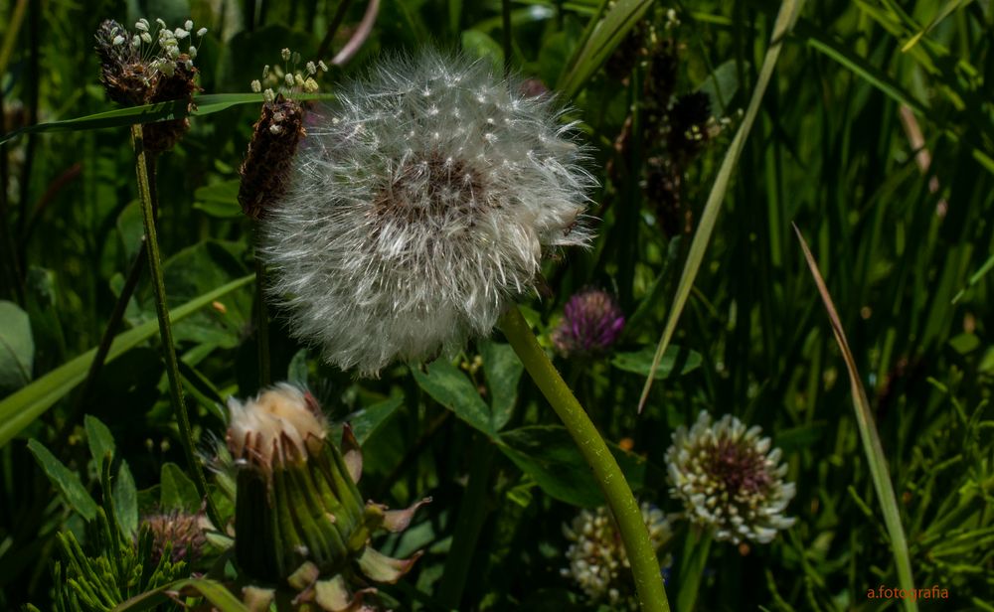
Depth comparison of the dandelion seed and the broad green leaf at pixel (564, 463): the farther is the broad green leaf.
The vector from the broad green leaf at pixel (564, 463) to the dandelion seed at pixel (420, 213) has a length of 2.5 inches.
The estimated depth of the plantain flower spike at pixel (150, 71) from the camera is 9.2 inches.
